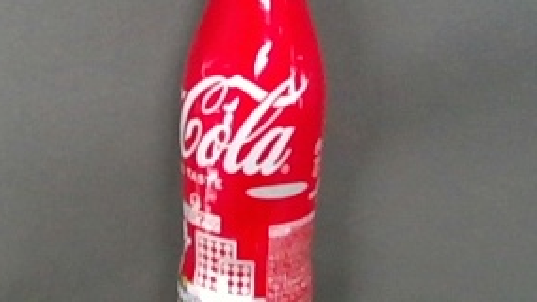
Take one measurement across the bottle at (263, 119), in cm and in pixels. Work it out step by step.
Actual size: about 4.9 cm
Opposite edges: (182, 114), (323, 123)
Apparent size = sqrt((323 - 182)^2 + (123 - 114)^2) = 141 px
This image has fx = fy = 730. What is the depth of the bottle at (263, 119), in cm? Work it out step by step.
Distance = focal length * actual size / apparent size = 730 * 4.9 / 141 = 25.4 cm
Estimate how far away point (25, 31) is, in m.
0.286
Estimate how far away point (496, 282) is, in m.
0.312
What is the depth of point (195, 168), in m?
0.252
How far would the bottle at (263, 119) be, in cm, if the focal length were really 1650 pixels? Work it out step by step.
Distance = focal length * actual size / apparent size = 1650 * 4.9 / 141 = 57.3 cm
